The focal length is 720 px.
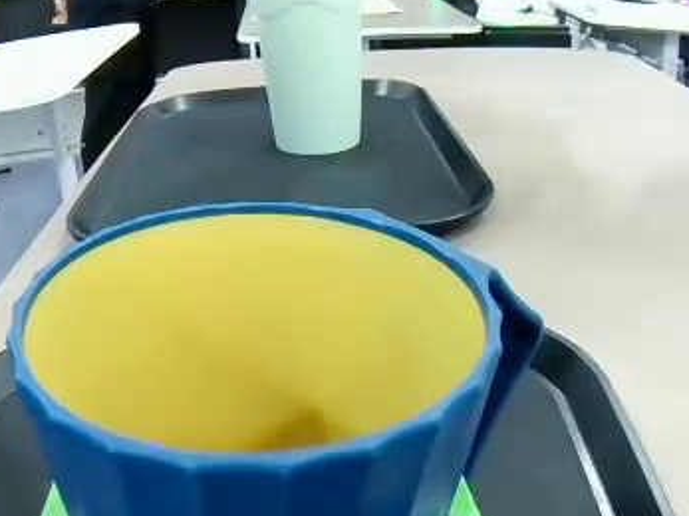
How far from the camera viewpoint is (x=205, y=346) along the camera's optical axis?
13.9 centimetres

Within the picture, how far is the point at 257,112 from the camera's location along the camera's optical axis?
0.628 metres

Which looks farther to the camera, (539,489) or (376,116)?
(376,116)

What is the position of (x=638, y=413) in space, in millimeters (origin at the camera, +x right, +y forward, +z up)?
(117, 263, -59)

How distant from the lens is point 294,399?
14.8cm

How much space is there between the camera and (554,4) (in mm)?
1984

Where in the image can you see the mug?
[259,453]

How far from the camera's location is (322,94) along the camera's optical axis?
1.689 feet

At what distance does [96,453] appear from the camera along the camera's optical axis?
7.7 centimetres

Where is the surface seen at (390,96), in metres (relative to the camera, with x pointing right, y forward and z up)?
(0.044, 0.662, 0.151)

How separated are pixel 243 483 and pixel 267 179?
41.8 centimetres

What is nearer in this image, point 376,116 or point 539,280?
point 539,280

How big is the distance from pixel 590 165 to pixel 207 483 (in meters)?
0.481

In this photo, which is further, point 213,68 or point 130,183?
point 213,68

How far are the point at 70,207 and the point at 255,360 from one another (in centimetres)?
33.1

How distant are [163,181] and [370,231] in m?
0.380

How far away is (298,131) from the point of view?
0.529 meters

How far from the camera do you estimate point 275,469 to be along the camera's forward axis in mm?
74
